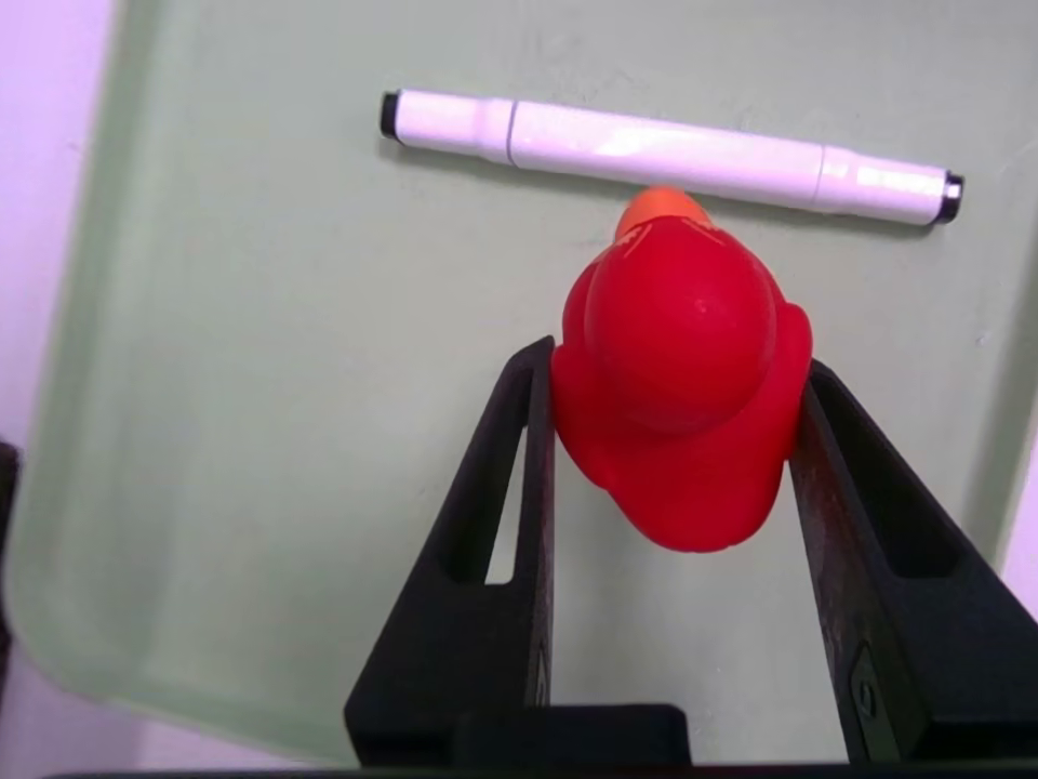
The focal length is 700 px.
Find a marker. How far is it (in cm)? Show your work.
Pixel: (535, 136)
Opposite edges: (382, 113), (961, 199)
Size in the image = sqrt((961 - 382)**2 + (199 - 113)**2) = 585 px
Physical size ~ 14.9 cm
Depth = focal length * physical size / size in the image = 700 * 14.9 / 585 = 17.8 cm
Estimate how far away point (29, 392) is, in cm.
21.3
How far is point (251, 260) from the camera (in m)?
0.203
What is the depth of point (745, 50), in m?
0.188
